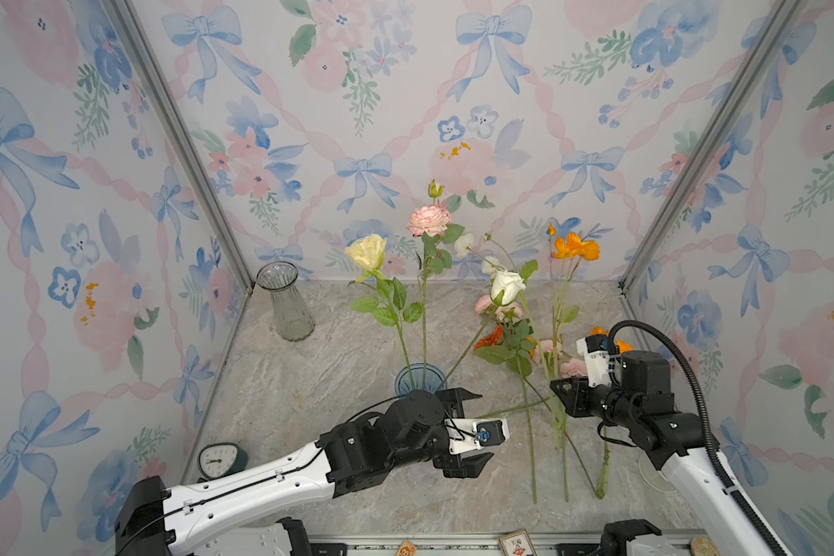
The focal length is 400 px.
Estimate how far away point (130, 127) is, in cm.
76.5
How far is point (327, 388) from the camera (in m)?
1.001
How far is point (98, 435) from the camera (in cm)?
66.6
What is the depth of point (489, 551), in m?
0.786
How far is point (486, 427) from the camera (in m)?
0.548
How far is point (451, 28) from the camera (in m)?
0.769
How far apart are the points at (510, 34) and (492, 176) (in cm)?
29.6
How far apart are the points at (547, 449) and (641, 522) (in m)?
0.241
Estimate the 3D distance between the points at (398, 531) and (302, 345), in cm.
53.6
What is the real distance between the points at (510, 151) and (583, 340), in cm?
50.6
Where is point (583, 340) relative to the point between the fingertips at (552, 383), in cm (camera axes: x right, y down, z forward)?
2.9, -8.9, -7.5
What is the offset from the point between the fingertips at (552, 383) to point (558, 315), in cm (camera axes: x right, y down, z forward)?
2.8, -13.8, 4.4
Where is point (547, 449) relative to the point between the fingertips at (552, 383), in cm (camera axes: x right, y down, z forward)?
2.6, 16.6, 10.9
